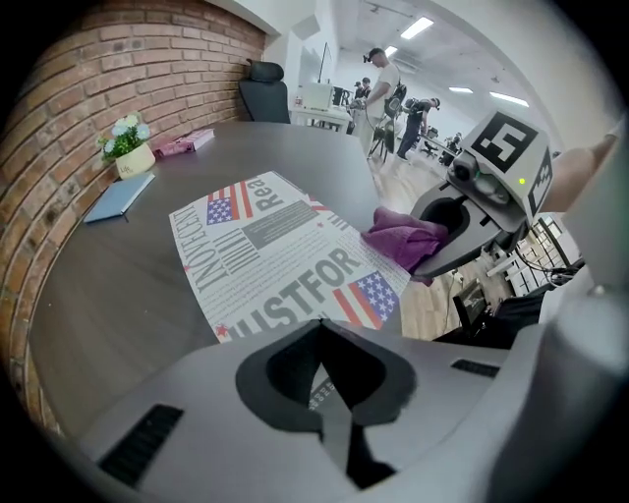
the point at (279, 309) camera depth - 10.9 cm
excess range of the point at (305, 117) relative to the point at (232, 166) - 89.3 cm
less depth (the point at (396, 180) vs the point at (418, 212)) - the point at (418, 212)
